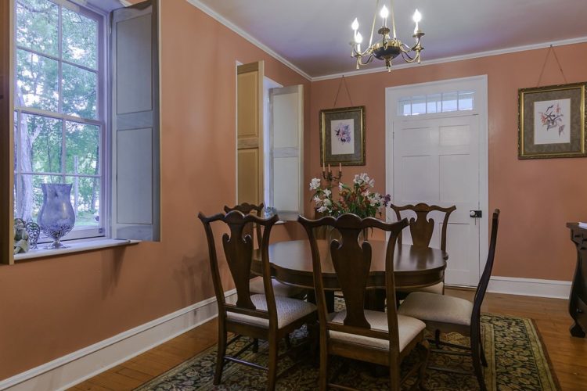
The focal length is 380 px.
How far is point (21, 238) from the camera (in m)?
1.990
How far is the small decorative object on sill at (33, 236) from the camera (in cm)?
210.9
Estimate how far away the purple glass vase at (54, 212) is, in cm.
215.6
